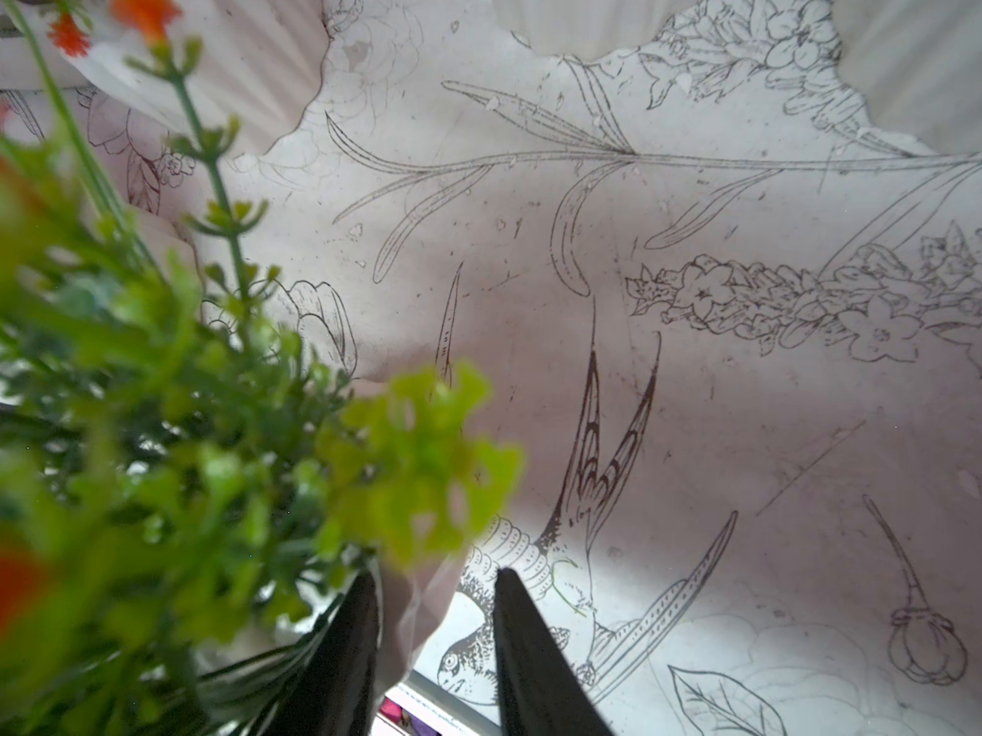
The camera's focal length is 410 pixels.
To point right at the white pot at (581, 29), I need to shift 5.5 centimetres right and 12.3 centimetres up.
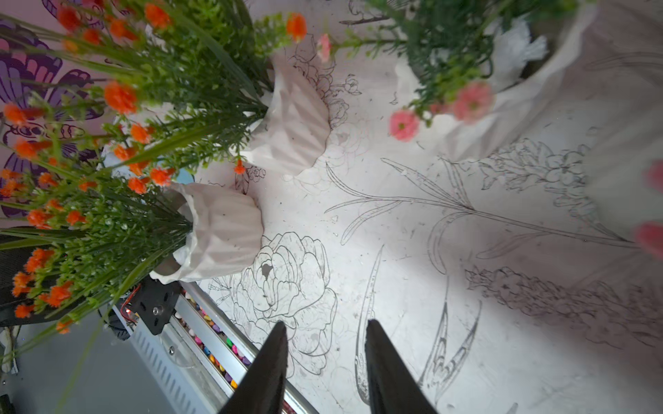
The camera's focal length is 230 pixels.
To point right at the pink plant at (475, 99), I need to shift 4.0 centimetres right and 8.3 centimetres up.
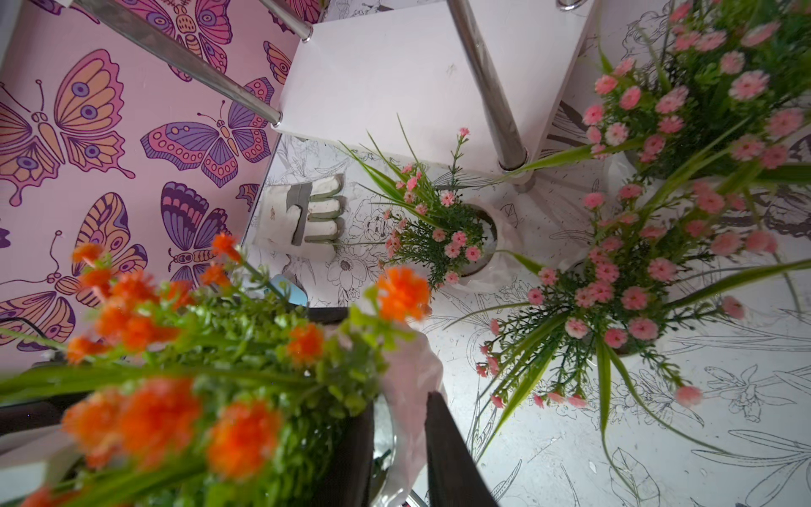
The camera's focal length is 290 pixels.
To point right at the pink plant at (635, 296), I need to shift 11.7 centimetres right and 0.5 centimetres up.
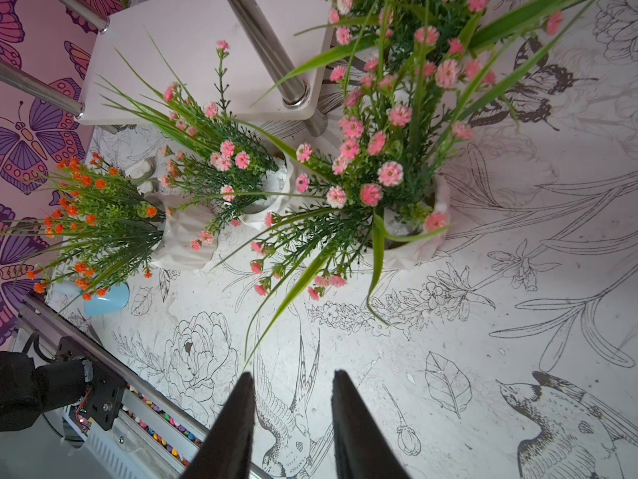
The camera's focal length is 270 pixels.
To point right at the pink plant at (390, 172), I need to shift 4.6 centimetres right and 5.5 centimetres up.
